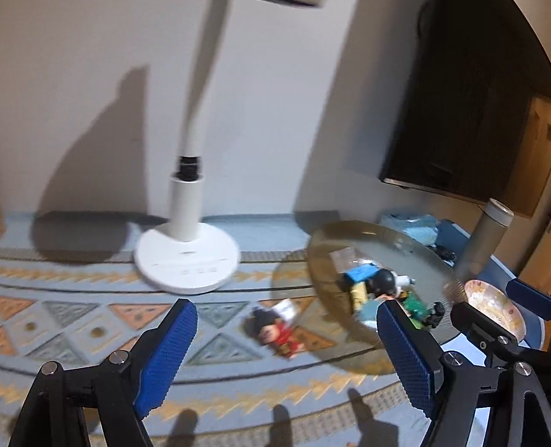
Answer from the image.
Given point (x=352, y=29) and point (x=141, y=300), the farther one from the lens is point (x=352, y=29).
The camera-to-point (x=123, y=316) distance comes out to 27.4 cm.
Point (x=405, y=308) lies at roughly 35.8 cm from the camera.
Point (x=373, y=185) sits 55.0 cm from the camera.
